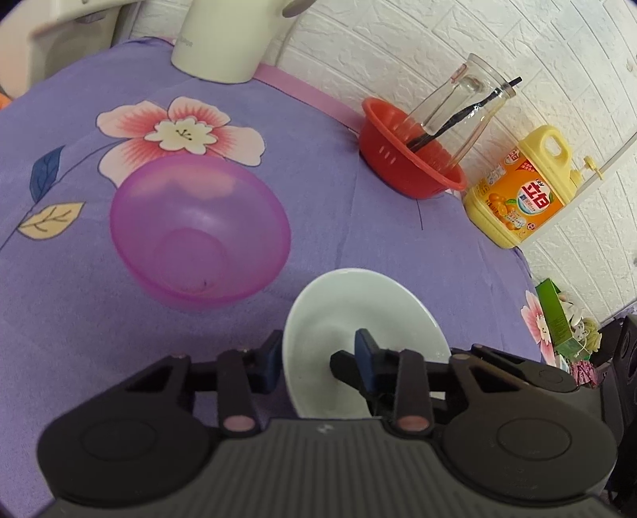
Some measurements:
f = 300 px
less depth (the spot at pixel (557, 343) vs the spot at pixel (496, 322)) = the spot at pixel (496, 322)
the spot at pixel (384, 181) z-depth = 37.1 centimetres
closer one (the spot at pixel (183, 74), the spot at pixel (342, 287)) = the spot at pixel (342, 287)
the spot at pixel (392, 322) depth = 18.0 centimetres
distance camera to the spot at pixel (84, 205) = 14.4 centimetres
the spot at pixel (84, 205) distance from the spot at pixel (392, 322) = 21.8 centimetres
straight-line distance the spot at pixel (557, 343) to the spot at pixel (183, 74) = 97.4 centimetres
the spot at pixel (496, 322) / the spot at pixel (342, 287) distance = 27.9 centimetres
